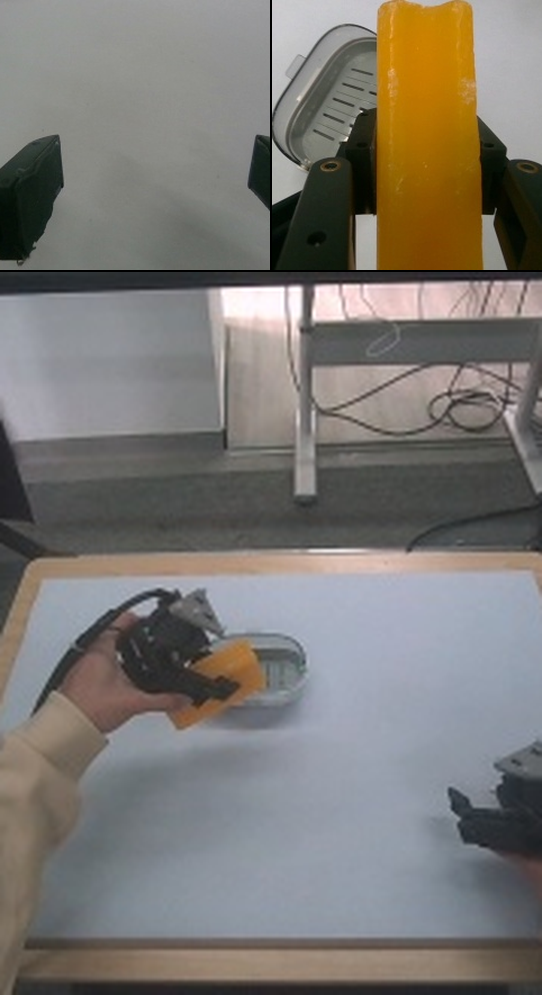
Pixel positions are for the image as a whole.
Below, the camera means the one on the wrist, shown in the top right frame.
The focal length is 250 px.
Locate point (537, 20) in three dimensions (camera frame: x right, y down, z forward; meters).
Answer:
(0.139, -0.122, 0.263)

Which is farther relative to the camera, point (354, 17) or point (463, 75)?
point (354, 17)

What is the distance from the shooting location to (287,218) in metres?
0.07

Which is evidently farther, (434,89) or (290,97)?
(290,97)

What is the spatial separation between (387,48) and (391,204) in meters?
0.05

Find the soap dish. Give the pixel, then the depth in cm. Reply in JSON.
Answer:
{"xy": [324, 101], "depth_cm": 20.5}

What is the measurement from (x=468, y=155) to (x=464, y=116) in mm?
13

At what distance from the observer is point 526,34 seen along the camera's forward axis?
25.9cm

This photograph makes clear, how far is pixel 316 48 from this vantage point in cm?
18.8

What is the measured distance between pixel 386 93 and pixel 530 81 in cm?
21.2

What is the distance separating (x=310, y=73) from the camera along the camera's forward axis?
0.624 feet

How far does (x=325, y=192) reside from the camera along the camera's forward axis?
0.06 meters

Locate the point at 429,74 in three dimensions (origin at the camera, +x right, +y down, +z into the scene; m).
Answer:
(0.008, -0.020, 0.081)

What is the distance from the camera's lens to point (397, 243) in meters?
0.07

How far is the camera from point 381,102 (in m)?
0.08

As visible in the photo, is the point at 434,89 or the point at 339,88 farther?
the point at 339,88

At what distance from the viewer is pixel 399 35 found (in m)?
0.08

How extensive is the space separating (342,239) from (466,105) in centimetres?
5.5

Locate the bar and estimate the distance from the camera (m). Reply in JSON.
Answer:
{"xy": [429, 139], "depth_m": 0.078}
